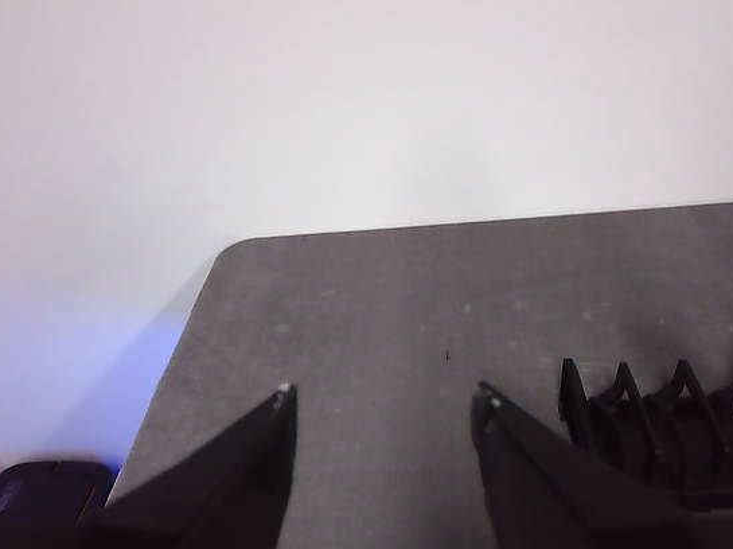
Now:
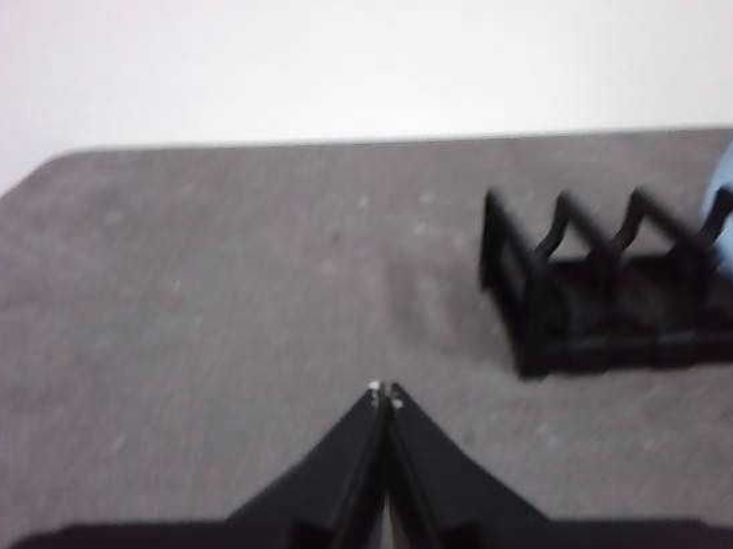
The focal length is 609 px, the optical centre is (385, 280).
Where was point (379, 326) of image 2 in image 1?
hidden
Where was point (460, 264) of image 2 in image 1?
[544, 389]
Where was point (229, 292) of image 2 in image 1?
[375, 417]
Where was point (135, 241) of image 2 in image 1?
[301, 357]
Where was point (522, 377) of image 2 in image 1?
hidden
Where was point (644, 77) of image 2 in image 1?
[724, 155]
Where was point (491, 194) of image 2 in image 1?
[566, 363]
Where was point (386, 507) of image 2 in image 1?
on the gripper
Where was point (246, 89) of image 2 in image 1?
[367, 189]
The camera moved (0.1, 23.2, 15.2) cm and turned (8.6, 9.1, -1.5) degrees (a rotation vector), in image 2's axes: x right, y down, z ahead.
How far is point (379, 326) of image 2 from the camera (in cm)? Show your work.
In image 1: hidden, so can't triangulate
Estimated depth ≈ 42.3 cm
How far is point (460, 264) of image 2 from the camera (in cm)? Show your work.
In image 1: (544, 389)
Lens distortion: small
Without the rotation = (544, 389) rotated by (-8.6, -9.1, 1.5) degrees = (444, 485)
Disparity in y = 485 − 264 = 221 px
Pixels from centre = 485 − 280 = 205 px
Depth = (focal length × move down − pixels from centre × move ahead) ÷ disparity = (609 × 23.2 − 205 × 15.2) ÷ 221 = (14128.8 − 3116) ÷ 221 = 11012.8 ÷ 221 = 49.8 cm
